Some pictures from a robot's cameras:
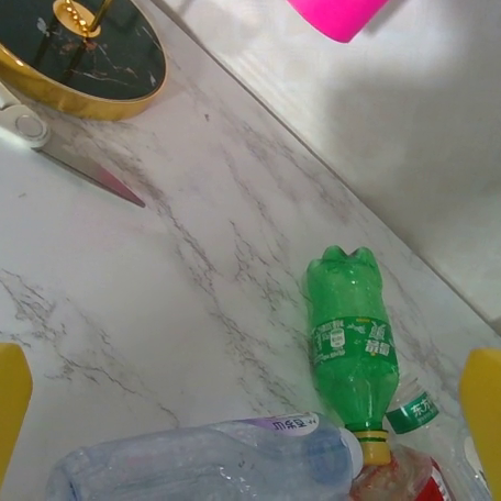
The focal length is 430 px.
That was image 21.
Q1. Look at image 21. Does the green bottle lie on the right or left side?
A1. right

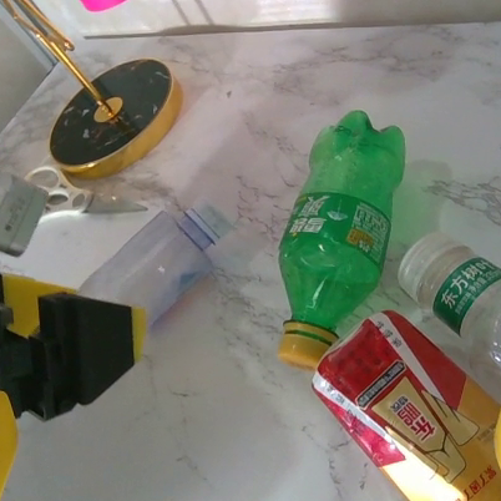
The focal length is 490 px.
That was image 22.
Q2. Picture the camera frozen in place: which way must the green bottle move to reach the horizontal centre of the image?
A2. left

